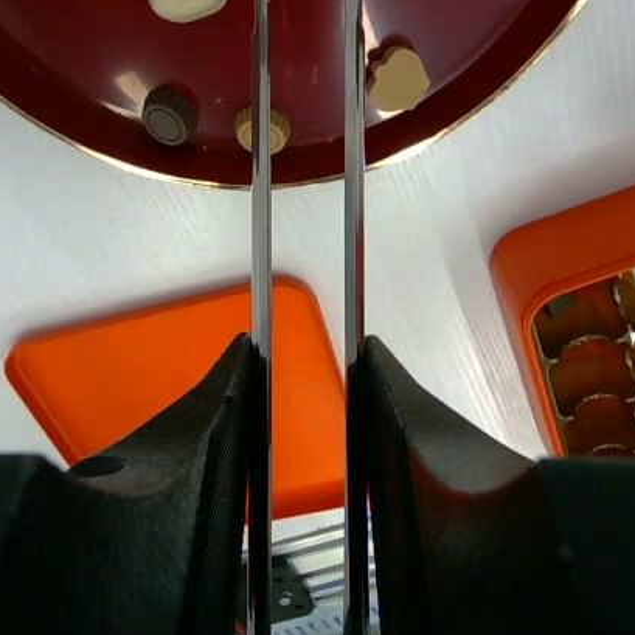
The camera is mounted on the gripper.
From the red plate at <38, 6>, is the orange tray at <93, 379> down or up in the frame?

Down.

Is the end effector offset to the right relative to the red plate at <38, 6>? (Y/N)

Y.

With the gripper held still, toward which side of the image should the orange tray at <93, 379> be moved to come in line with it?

Right.

